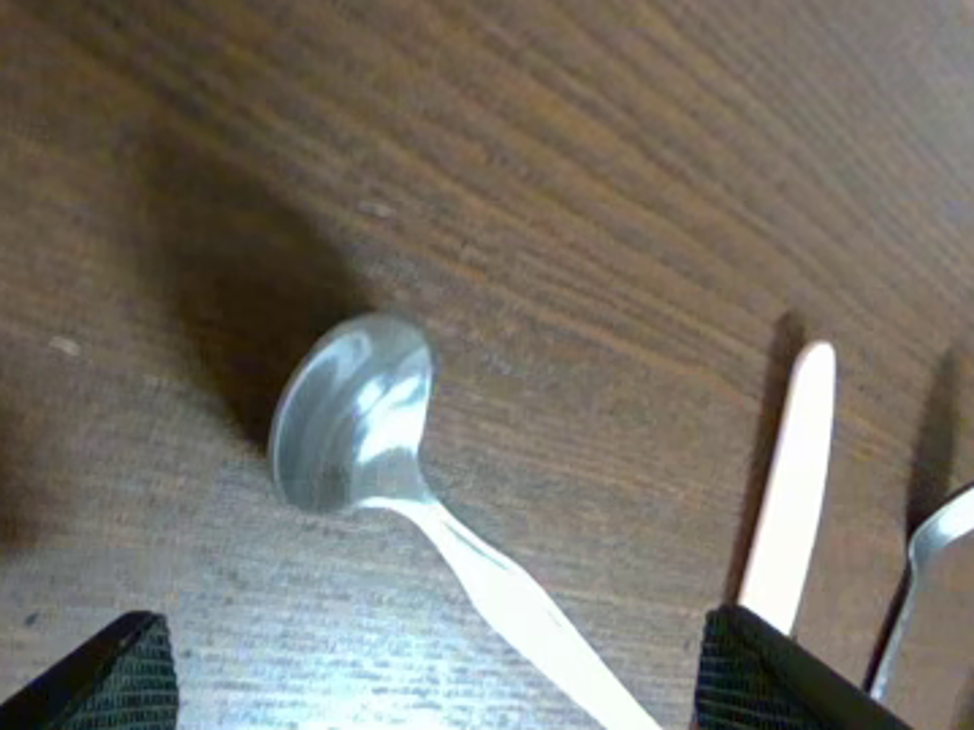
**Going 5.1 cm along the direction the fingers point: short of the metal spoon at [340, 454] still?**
no

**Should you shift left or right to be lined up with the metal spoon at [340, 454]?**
left

